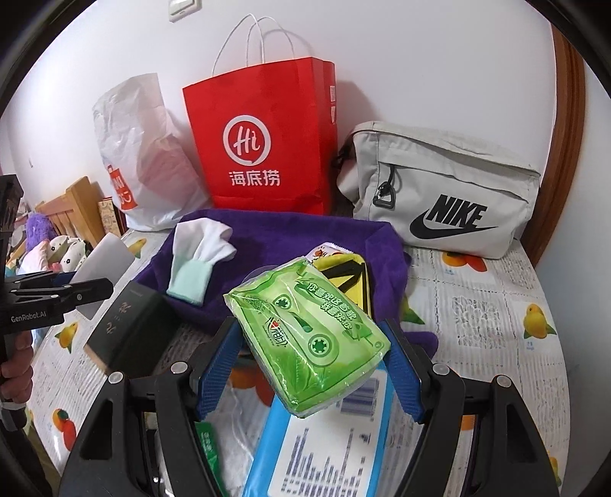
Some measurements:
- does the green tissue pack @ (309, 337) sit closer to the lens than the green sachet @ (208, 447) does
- yes
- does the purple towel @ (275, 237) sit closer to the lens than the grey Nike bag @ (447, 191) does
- no
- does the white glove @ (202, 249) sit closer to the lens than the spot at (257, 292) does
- no
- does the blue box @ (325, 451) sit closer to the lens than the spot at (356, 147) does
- yes
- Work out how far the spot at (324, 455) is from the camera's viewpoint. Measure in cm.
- roughly 11.6 cm
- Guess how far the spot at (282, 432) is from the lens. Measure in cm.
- roughly 13.0 cm
